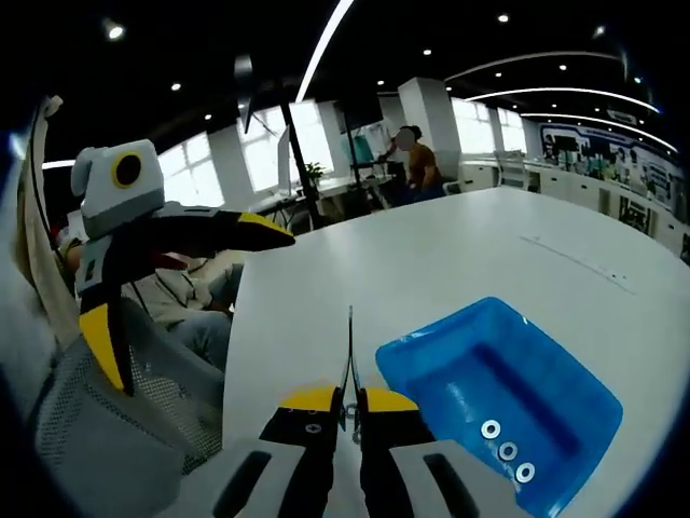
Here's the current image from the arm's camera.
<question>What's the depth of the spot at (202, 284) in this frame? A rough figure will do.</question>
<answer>Roughly 0.9 m.</answer>
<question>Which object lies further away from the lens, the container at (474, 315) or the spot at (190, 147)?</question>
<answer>the spot at (190, 147)</answer>
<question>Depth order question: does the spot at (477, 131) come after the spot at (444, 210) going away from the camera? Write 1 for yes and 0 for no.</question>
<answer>1</answer>
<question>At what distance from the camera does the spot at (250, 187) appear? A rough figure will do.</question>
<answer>It's about 3.6 m away.</answer>
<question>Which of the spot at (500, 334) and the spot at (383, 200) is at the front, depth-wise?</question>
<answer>the spot at (500, 334)</answer>
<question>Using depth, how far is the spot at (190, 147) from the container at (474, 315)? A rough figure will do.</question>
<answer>They're about 4.7 m apart.</answer>
